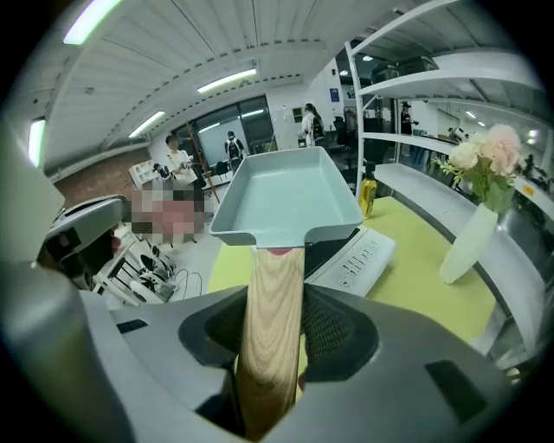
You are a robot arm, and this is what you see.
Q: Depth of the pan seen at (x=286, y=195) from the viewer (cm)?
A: Estimated at 18 cm.
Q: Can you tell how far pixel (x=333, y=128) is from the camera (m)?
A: About 3.52 m.
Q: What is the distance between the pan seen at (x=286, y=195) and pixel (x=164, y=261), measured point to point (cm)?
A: 198 cm
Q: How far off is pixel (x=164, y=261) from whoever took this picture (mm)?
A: Estimated at 1352 mm.
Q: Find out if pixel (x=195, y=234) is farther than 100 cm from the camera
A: Yes
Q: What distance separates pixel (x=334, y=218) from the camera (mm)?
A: About 142 mm from the camera.
